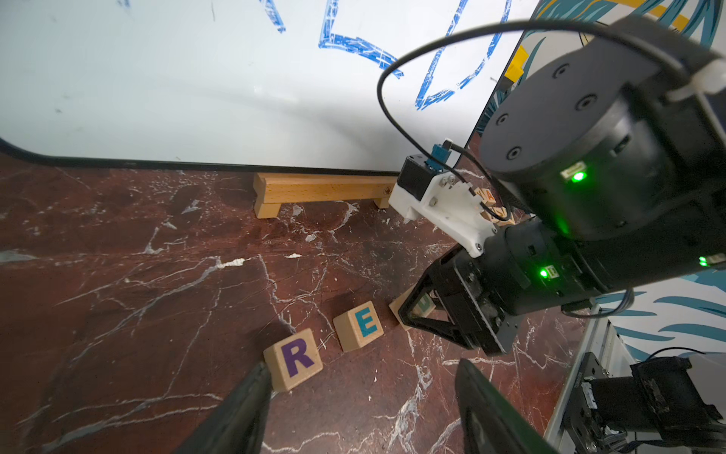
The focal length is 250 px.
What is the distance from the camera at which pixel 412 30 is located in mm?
215

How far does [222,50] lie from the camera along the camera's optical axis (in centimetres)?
15.1

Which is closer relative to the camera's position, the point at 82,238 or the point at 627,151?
the point at 627,151

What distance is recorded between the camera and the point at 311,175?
0.229 metres

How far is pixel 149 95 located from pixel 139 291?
0.118m

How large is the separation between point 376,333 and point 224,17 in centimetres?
23.1

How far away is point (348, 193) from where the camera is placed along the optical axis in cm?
24.9

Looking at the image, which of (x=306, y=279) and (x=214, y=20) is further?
(x=306, y=279)

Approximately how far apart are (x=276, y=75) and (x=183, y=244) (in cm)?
13.8

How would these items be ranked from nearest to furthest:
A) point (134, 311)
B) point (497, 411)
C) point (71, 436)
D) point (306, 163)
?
point (497, 411) < point (71, 436) < point (134, 311) < point (306, 163)

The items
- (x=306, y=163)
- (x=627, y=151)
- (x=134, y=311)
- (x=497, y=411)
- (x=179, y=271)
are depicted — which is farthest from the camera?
(x=306, y=163)

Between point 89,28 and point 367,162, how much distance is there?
20.4cm

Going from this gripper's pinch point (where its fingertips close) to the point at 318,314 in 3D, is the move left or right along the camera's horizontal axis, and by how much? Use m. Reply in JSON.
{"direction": "left", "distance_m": 0.040}

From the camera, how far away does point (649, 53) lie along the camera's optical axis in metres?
0.084

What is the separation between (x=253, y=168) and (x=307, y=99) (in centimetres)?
6.6

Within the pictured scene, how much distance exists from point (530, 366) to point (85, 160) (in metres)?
0.516

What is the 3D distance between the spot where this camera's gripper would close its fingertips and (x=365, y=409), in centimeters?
15.5

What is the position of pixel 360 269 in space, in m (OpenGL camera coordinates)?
(-0.002, -0.045, -0.280)

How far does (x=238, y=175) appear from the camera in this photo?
0.821ft

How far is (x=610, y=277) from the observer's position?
13.6 centimetres

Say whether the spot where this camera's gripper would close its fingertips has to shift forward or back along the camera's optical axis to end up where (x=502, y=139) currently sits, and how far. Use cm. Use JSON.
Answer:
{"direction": "forward", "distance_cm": 2.2}

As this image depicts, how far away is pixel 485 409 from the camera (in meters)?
0.071

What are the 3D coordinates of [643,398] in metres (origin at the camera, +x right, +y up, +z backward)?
(0.376, -0.216, -0.338)

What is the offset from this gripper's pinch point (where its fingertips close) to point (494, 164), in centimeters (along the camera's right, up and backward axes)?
(6.0, 7.7, -2.1)

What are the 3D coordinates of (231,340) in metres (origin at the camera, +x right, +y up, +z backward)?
(-0.097, -0.079, -0.187)

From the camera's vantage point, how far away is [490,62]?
0.967 feet
